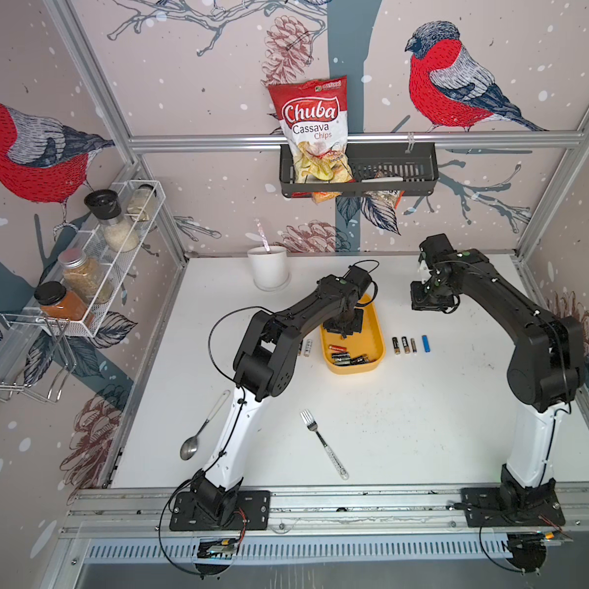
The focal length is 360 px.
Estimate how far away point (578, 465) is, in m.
0.81
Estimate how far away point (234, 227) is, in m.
1.17
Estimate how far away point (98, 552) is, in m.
0.71
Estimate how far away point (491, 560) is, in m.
0.69
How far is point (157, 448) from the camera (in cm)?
83.5
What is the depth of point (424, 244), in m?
0.80
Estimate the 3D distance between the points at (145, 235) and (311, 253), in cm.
56.3
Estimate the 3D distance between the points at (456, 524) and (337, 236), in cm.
86.6
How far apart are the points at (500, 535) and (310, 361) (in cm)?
56.3
